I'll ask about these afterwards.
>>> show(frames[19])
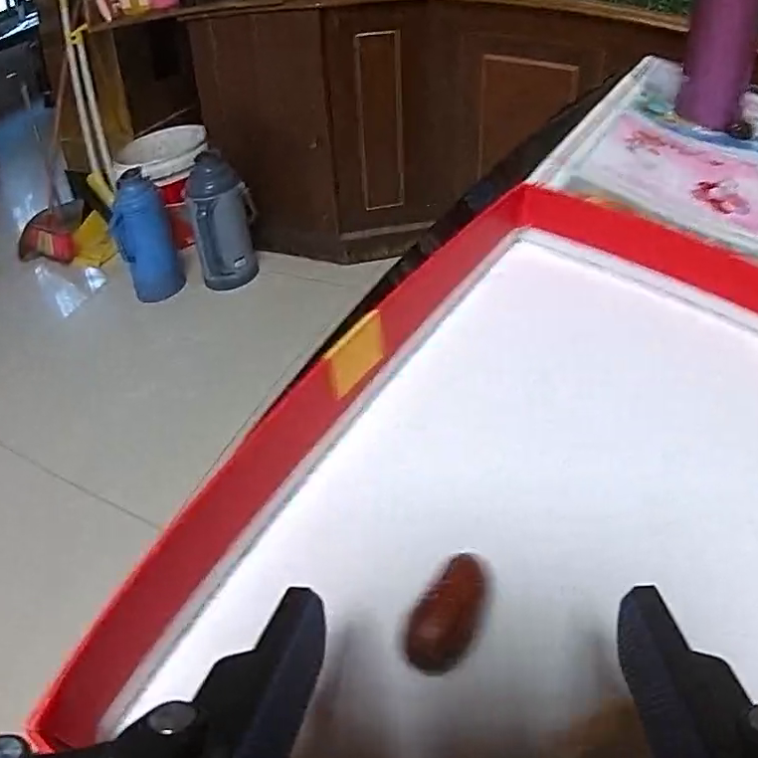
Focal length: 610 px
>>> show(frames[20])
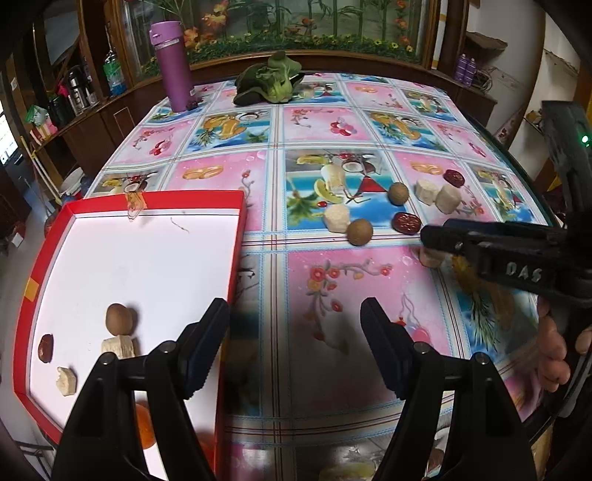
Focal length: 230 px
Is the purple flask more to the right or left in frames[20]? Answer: left
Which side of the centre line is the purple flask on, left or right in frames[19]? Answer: right
